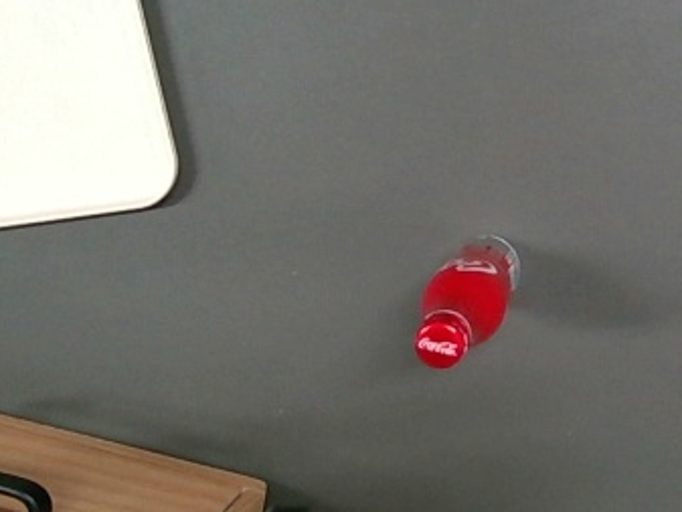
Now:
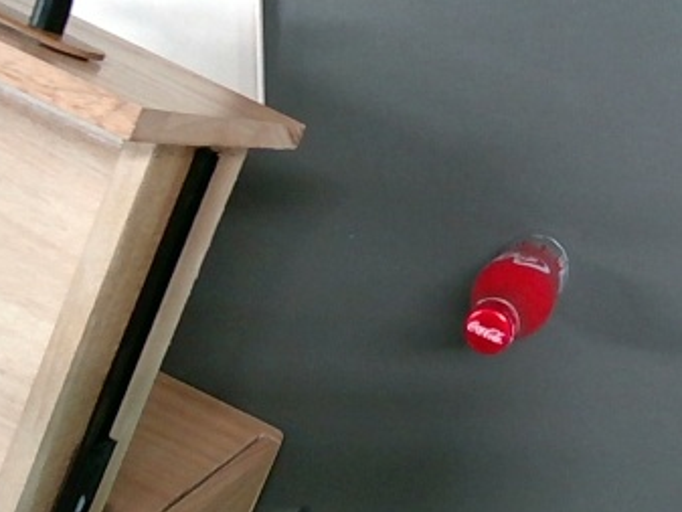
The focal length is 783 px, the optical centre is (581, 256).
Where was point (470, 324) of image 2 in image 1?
[421, 342]
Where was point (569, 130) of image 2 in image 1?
[492, 124]
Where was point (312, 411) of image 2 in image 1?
[290, 455]
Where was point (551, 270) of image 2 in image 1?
[499, 269]
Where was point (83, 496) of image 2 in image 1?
moved
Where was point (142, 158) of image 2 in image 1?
moved
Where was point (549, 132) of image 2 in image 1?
[472, 130]
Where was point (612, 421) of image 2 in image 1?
[592, 406]
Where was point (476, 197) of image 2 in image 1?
[412, 209]
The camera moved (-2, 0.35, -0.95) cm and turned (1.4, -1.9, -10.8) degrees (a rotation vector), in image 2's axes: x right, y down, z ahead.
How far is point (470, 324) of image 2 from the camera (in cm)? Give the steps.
In image 1: (421, 342)
Lens distortion: small
Corrected for the turn = (421, 342) rotated by (-1.4, 1.9, 10.8) degrees = (432, 332)
Disparity in x = 432 - 470 = -38 px
Pixels from centre = 432 - 581 = -149 px
Depth = (focal length * move right - pixels from centre * move ahead) / disparity = (783 * (-2) - (-149) * (-0.95)) / (-38) = (-1566 - 141.55) / (-38) = -1707.55 / (-38) = 44.9 cm
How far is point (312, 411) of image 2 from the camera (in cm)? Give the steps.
In image 1: (290, 455)
Lens distortion: small
Corrected for the turn = (290, 455) rotated by (-1.4, 1.9, 10.8) degrees = (284, 417)
Disparity in x = 284 - 312 = -28 px
Pixels from centre = 284 - 581 = -297 px
Depth = (focal length * move right - pixels from centre * move ahead) / disparity = (783 * (-2) - (-297) * (-0.95)) / (-28) = (-1566 - 282.15) / (-28) = -1848.15 / (-28) = 66.0 cm
